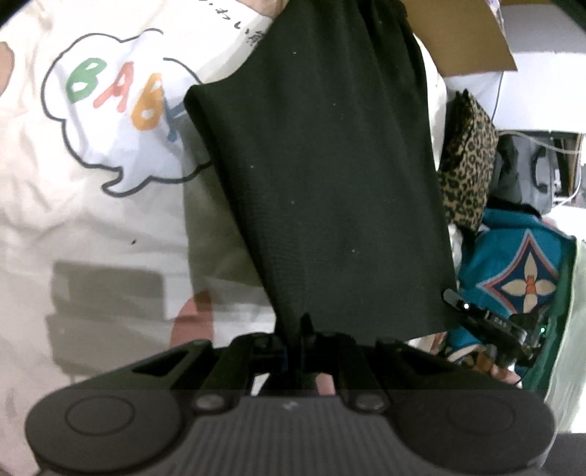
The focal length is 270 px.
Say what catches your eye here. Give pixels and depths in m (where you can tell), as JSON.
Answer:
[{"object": "black garment", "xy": [330, 183]}, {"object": "white printed sheet", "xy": [92, 227], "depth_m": 0.152}]

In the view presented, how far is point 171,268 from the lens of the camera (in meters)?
0.20

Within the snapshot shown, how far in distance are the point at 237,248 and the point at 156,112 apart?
13.2 centimetres

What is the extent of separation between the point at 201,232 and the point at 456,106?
584mm

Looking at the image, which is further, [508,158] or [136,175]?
[508,158]

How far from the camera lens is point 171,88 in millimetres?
168

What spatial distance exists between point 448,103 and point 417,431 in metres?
0.65

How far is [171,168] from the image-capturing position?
0.600 ft

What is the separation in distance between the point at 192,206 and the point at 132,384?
0.16 meters

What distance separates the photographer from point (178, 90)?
0.17 meters

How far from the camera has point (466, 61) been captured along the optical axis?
0.40 m

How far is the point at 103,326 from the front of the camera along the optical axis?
0.538ft

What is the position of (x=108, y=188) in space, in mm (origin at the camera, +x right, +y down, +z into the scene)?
(-127, -49, 155)

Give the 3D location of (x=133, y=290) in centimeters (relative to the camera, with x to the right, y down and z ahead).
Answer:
(-11.8, 2.5, 17.9)

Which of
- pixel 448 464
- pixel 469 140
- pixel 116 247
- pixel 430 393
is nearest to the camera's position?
pixel 448 464

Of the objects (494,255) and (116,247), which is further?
(494,255)

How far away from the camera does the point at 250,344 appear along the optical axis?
0.322 feet

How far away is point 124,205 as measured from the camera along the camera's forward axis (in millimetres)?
165
